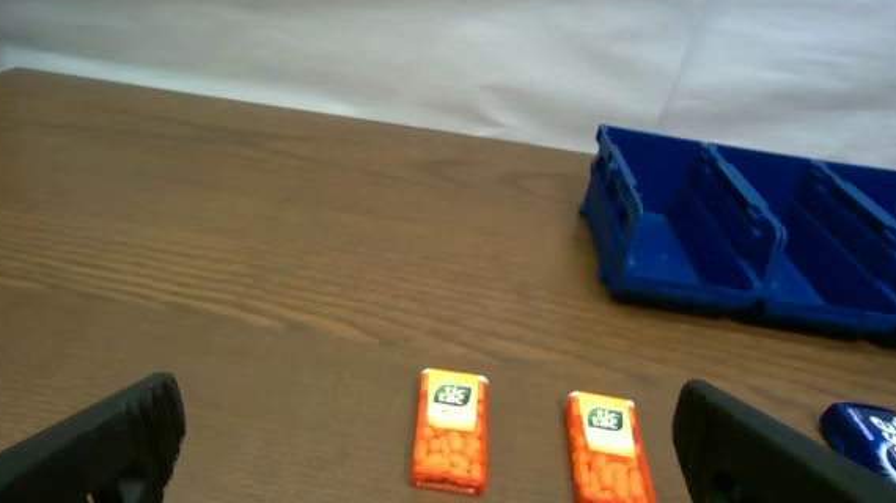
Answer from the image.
If this photo were flipped top to bottom, which half would the blue packet at (863, 429) appear in, left or right?
Answer: Right
In the camera image, if the gripper moves a little to the left, is it moving away from or toward the blue packet at (863, 429)?
Answer: Away from
